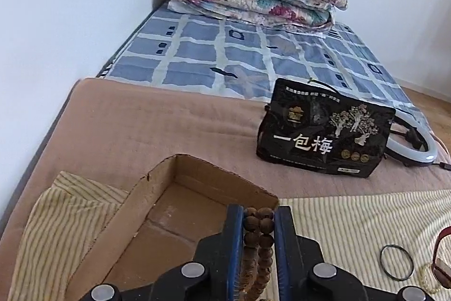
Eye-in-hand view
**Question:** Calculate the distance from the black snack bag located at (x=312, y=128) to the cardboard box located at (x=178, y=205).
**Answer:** 257 millimetres

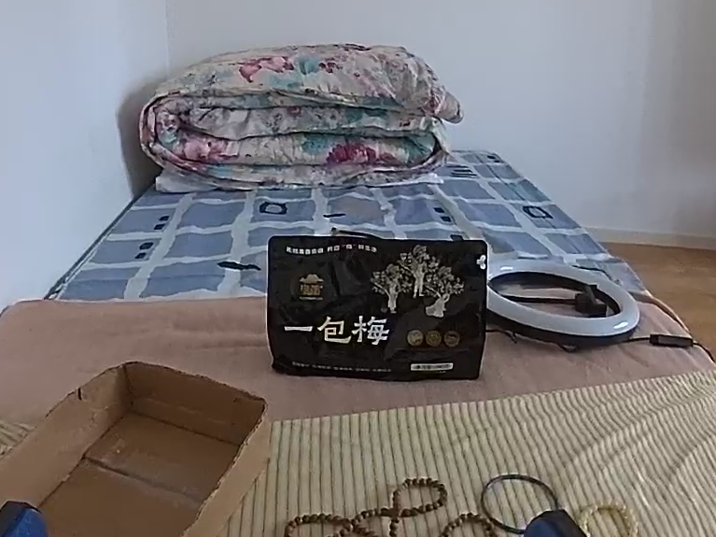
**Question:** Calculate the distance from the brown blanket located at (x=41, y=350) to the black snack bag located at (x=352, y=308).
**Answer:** 391 millimetres

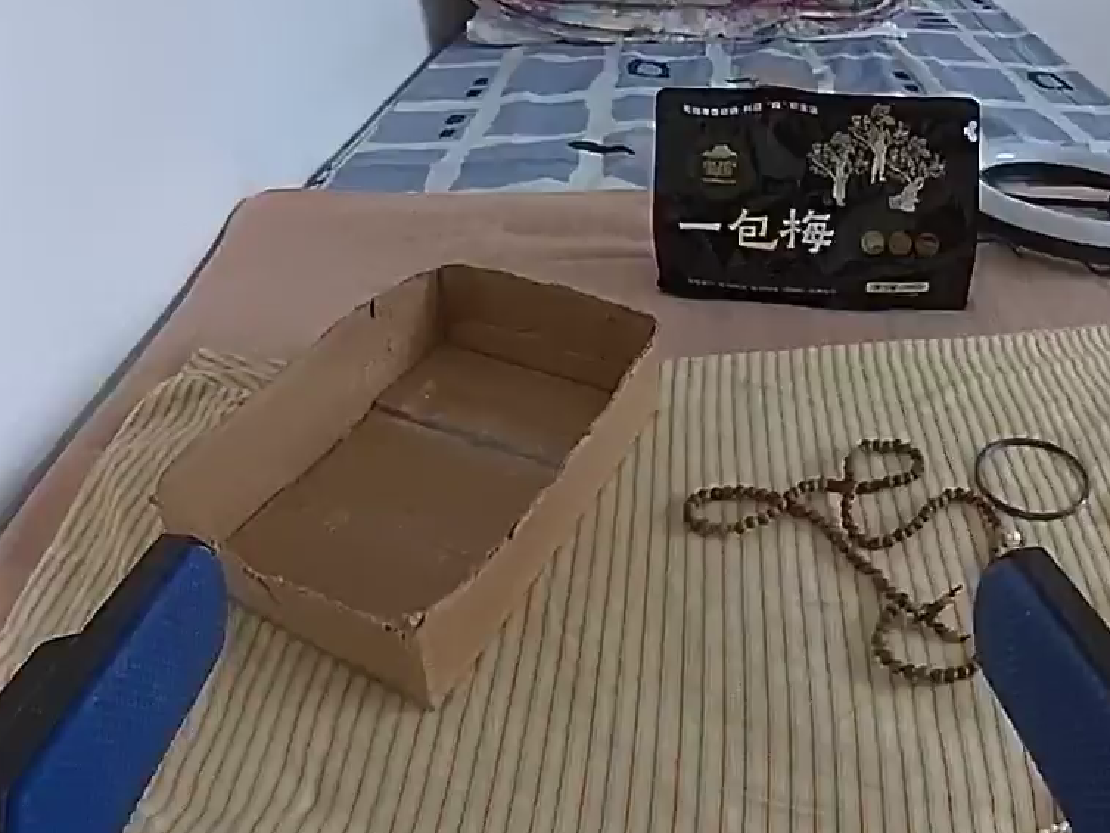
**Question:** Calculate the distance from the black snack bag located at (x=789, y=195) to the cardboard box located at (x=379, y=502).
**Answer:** 346 millimetres

